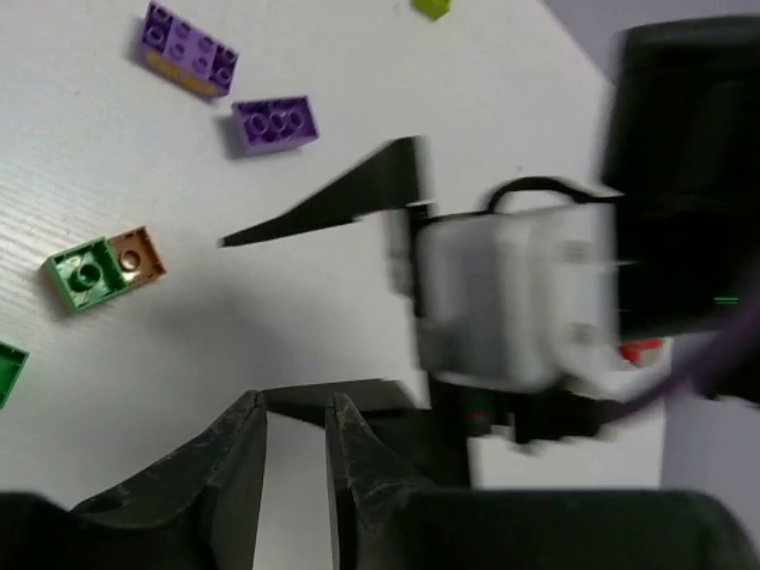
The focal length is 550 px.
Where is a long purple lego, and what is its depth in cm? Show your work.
Position in the image: (176, 49)
Endpoints: (170, 78), (199, 31)
Size in the image = sqrt((199 - 170)^2 + (78 - 31)^2) = 55 px
Real size: about 3.6 cm
Depth = focal length * real size / size in the image = 550 * 3.6 / 55 = 36.0 cm
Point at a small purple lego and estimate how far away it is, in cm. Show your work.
Position in the image: (273, 125)
Endpoints: (272, 100), (280, 150)
Size in the image = sqrt((280 - 272)^2 + (150 - 100)^2) = 51 px
Real size: about 3.6 cm
Depth = focal length * real size / size in the image = 550 * 3.6 / 51 = 38.8 cm
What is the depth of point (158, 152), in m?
0.356
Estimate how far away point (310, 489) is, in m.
0.410
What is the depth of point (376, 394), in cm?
25.9
